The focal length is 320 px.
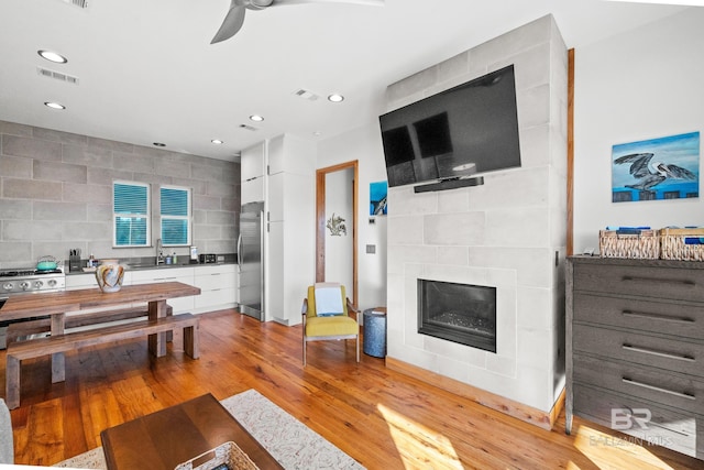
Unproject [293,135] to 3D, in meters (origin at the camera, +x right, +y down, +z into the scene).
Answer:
(-0.87, -1.46, 4.69)

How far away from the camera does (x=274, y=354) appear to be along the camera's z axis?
3.47 meters

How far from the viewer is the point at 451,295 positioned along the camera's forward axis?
279 cm

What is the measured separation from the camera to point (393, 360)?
309 centimetres

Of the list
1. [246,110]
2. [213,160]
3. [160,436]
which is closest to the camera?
[160,436]

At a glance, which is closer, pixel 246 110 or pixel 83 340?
pixel 83 340

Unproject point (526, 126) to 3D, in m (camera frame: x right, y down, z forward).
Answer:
(1.25, -0.78, 2.28)

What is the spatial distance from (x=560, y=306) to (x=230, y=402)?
8.68 feet

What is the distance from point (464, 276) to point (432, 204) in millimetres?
680

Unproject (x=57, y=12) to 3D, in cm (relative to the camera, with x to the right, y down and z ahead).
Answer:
(-195, -147, 211)

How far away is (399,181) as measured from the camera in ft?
9.73

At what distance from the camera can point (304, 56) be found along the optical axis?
266cm

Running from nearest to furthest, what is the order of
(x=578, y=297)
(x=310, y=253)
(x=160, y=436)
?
(x=160, y=436)
(x=578, y=297)
(x=310, y=253)

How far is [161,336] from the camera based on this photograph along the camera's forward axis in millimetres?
3428

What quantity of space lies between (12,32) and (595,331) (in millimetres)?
4507

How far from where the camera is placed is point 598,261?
198 centimetres

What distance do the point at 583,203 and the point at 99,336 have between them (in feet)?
13.9

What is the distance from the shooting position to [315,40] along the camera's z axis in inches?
96.1

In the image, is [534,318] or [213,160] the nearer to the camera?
[534,318]

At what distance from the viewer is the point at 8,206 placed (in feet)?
13.3

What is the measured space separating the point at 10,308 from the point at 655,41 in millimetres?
5199

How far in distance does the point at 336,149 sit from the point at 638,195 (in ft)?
11.3

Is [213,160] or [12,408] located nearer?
[12,408]
